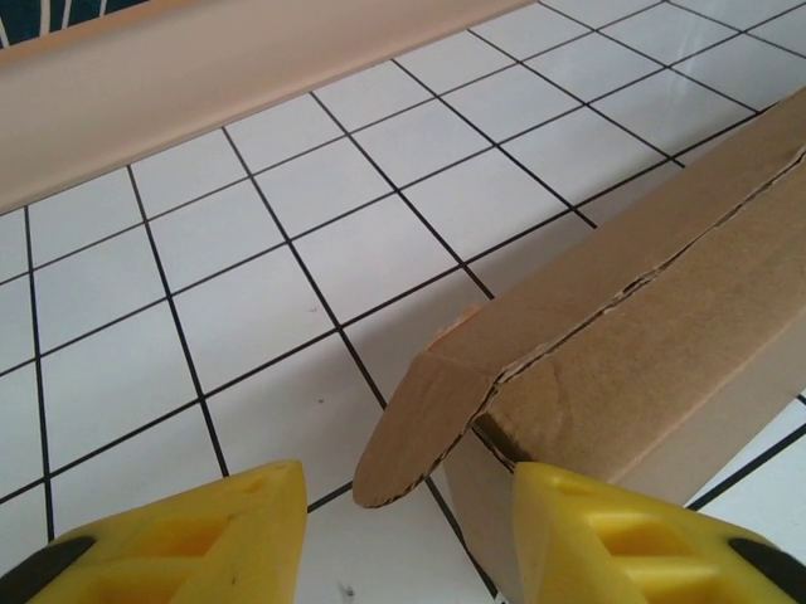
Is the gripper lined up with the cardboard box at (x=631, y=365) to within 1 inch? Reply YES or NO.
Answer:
NO
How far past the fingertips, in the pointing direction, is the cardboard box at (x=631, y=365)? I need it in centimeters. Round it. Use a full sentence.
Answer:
Measured along the approach axis, the fingertips are short of the cardboard box at (x=631, y=365) by 4 centimeters.
